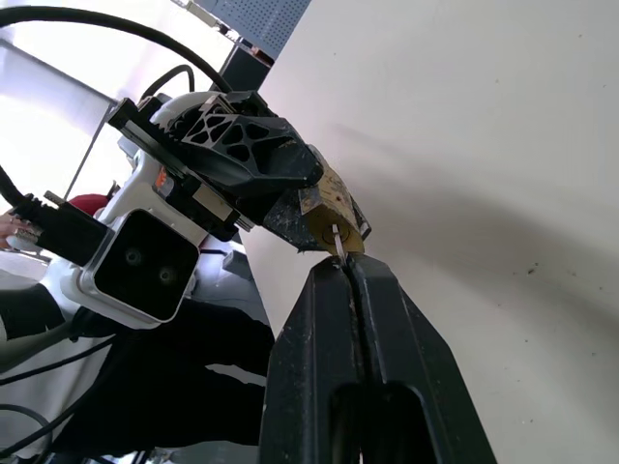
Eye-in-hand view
Input: Out of the spot at pixel (556, 354) and the spot at pixel (516, 213), which one is the farther away?
Output: The spot at pixel (516, 213).
Input: The spot at pixel (556, 354) to the spot at pixel (350, 122), how far? Report lengths in inches.
Output: About 9.9 inches.
Input: In terms of distance from the camera, by what margin does the spot at pixel (100, 242) exceed the spot at pixel (294, 161)? Report lengths in inches.
Output: About 2.4 inches.
Input: Does the camera see the spot at pixel (509, 330) at a greater distance than the spot at pixel (350, 122)?
Output: No.
Input: How far does the spot at pixel (368, 187) lie from the point of view of this shot? Report lengths in inches.
Output: About 10.9 inches.
Input: Measure the straight-line distance from the spot at pixel (368, 187) to the spot at pixel (516, 213). Report lengths in inches.
Output: About 4.6 inches.
